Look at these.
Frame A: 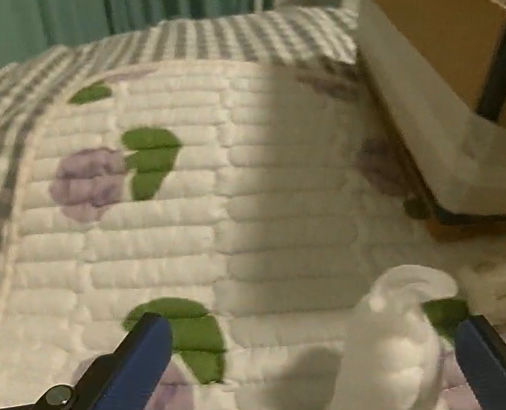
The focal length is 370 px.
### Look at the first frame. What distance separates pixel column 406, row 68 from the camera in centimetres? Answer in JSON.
{"answer_cm": 16.4}

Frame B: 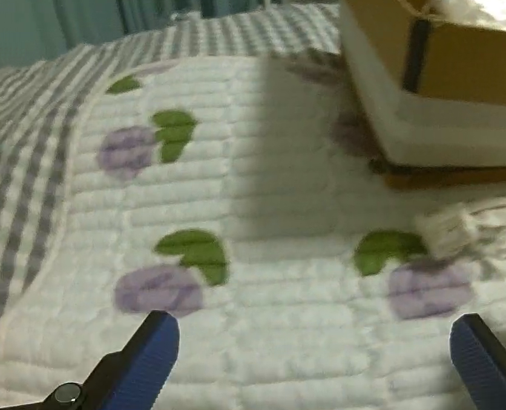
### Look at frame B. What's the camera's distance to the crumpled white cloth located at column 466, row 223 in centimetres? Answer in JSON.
{"answer_cm": 16.7}

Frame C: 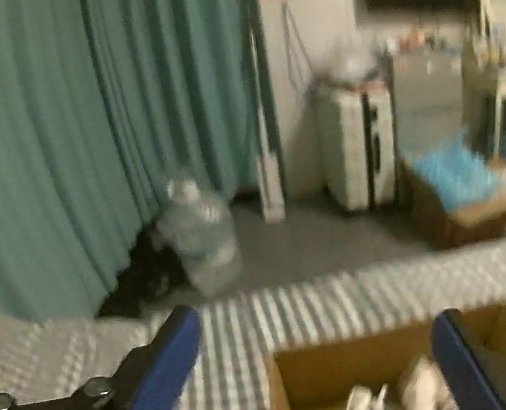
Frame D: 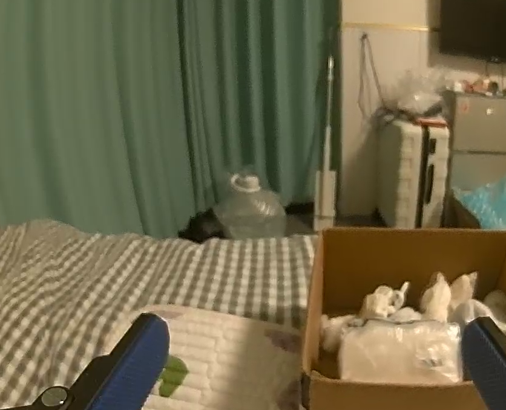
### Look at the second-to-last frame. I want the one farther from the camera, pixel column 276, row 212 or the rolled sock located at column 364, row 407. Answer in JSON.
{"answer": "pixel column 276, row 212"}

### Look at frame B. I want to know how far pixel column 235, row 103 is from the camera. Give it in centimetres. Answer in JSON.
{"answer_cm": 25.8}

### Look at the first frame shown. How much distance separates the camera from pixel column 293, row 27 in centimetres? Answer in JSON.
{"answer_cm": 33.0}

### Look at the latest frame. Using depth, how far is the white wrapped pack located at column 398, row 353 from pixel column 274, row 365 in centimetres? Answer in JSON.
{"answer_cm": 15.4}

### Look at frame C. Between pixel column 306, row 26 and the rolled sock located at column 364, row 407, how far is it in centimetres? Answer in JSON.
{"answer_cm": 190.1}

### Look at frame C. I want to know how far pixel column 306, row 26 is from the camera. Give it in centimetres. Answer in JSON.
{"answer_cm": 179.4}

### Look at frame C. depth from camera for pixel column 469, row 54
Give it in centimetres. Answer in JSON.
{"answer_cm": 172.7}

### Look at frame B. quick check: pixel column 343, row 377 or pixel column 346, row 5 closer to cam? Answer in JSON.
{"answer": "pixel column 343, row 377"}

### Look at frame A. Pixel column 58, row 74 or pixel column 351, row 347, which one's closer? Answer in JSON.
{"answer": "pixel column 351, row 347"}

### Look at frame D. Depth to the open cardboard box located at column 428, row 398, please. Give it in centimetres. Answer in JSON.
{"answer_cm": 19.4}

